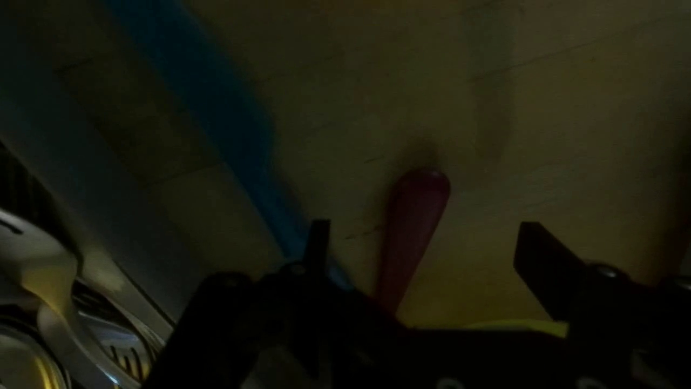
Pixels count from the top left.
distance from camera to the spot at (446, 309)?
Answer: 0.213m
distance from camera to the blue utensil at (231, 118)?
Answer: 0.140m
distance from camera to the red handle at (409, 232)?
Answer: 0.171m
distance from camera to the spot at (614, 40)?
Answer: 0.134m
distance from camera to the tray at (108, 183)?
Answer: 0.121m
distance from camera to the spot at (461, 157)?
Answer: 0.157m
